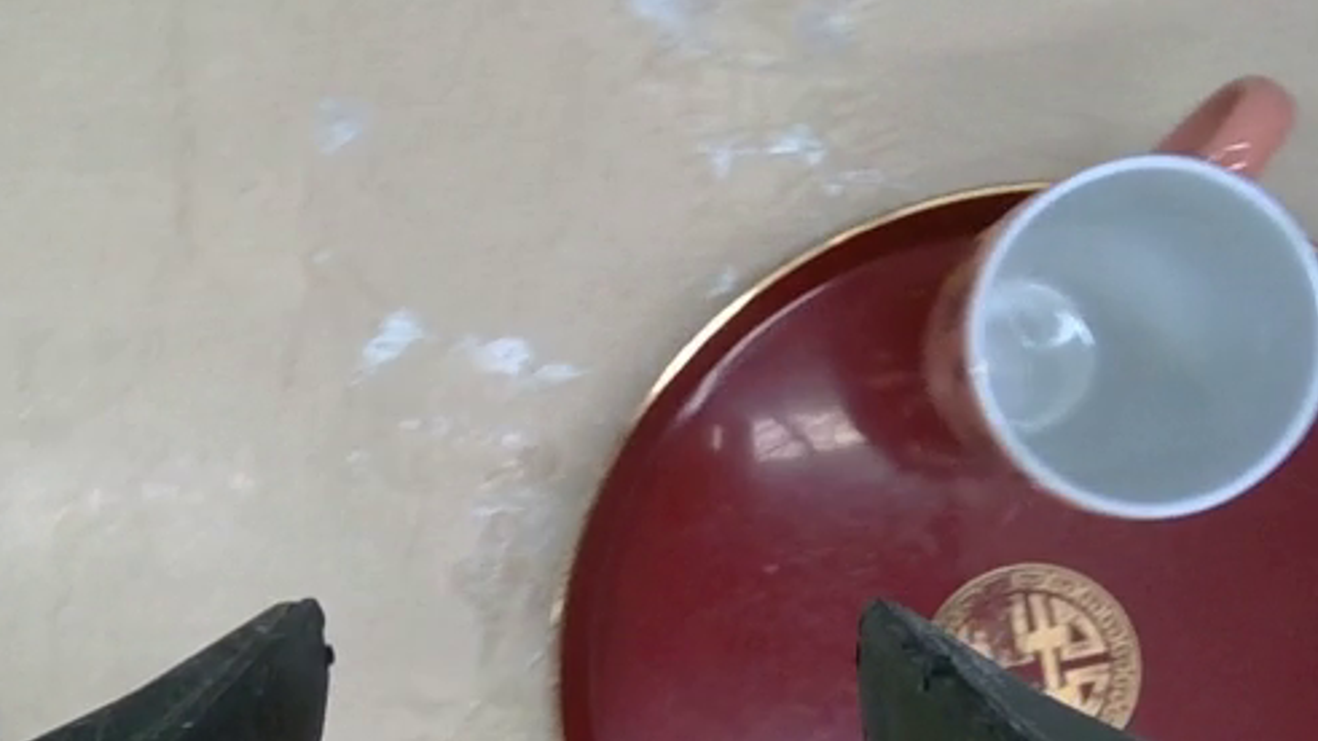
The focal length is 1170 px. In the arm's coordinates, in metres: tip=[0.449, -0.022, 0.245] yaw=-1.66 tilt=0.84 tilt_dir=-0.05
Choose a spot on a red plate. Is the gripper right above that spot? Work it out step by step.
Red plate: at (1308, 634)
Where the gripper would land: (622, 581)
Offset right in the image ≈ 0.218 m
Offset up in the image ≈ -0.018 m
Image right, in the arm's axes = (cos(yaw), sin(yaw)) = (cos(-1.66), sin(-1.66)) = (-0.089, -0.996)
Image up, in the arm's axes = (-sin(yaw), cos(yaw)) = (0.996, -0.089)
Move = offset right · image right + offset up · image up = 0.218 · (-0.089, -0.996) + (-0.018) · (0.996, -0.089) = (-0.037, -0.216) m
New position = tip + move = (0.449, -0.022) + (-0.037, -0.216) = (0.412, -0.238) m
Distance to move = √((-0.037)² + (-0.216)²) = 0.219 m
Lined up (within 0.02 m)? 0.219 ≥ 0.02, so no
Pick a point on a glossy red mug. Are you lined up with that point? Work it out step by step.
Glossy red mug: at (1134, 307)
Where the gripper would land: (622, 581)
Offset right in the image ≈ 0.145 m
Offset up in the image ≈ 0.079 m
Image right, in the arm's axes = (cos(yaw), sin(yaw)) = (cos(-1.66), sin(-1.66)) = (-0.089, -0.996)
Image up, in the arm's axes = (-sin(yaw), cos(yaw)) = (0.996, -0.089)
Move = offset right · image right + offset up · image up = 0.145 · (-0.089, -0.996) + 0.079 · (0.996, -0.089) = (0.066, -0.151) m
New position = tip + move = (0.449, -0.022) + (0.066, -0.151) = (0.515, -0.173) m
Distance to move = √(0.066² + (-0.151)²) = 0.165 m
Lined up (within 0.02 m)? 0.165 ≥ 0.02, so no
